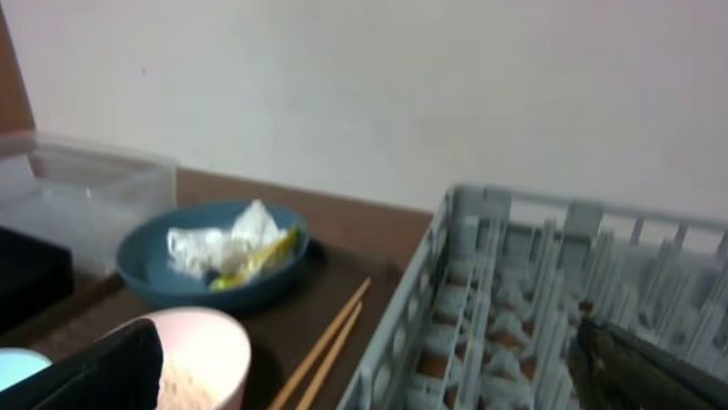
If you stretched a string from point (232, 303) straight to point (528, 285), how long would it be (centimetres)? Around 31.3 cm.
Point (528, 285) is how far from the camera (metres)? Around 0.460 m.
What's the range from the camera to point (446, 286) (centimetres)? Around 46.8 cm.
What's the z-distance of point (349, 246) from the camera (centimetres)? Around 55.3 cm.
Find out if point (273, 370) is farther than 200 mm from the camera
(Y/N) Y.
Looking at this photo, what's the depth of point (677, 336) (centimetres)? Around 38.1 cm.
